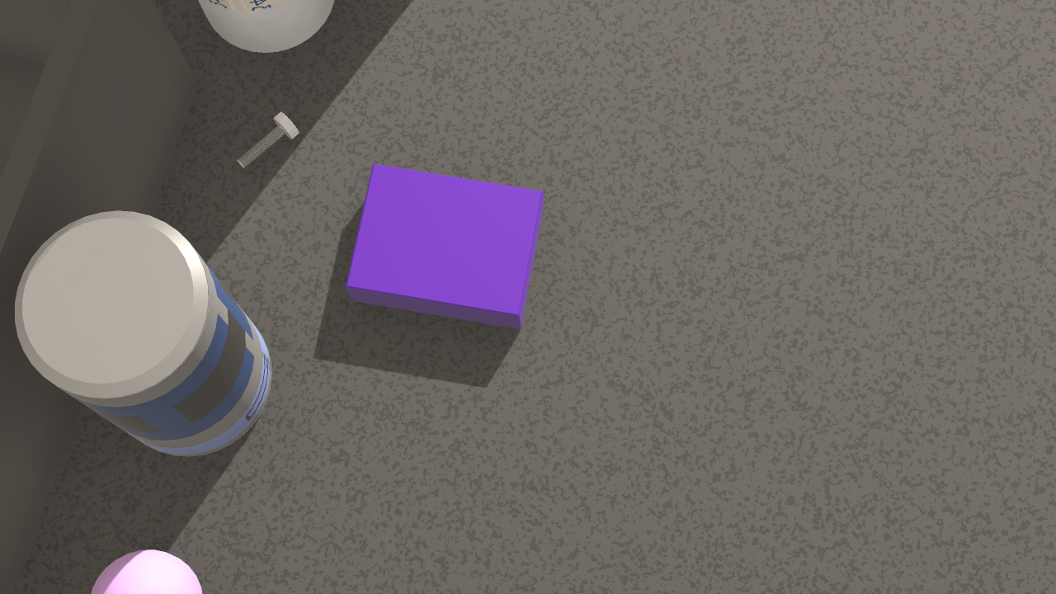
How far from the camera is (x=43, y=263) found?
0.501 m

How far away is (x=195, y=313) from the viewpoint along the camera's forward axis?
496 millimetres

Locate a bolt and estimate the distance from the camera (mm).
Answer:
(271, 139), 635 mm

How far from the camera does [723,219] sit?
628 mm

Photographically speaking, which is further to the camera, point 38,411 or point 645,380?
point 645,380

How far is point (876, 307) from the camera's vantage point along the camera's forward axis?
616mm

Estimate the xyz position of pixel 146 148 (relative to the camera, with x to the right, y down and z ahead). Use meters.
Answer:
(-0.158, -0.062, 0.610)

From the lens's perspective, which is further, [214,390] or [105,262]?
[214,390]

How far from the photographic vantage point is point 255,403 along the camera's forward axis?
0.591 meters

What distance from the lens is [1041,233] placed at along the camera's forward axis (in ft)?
2.045

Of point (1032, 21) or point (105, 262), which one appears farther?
point (1032, 21)

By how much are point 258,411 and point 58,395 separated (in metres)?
0.079

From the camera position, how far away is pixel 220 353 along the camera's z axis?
52.5 cm

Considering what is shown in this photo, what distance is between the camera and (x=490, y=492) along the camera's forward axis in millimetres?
598

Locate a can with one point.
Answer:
(143, 333)

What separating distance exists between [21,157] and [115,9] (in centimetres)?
7.0

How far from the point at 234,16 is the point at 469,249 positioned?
0.141 m

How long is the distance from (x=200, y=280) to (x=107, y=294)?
31 millimetres

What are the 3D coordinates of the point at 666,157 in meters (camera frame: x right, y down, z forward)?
(0.060, -0.060, 0.636)
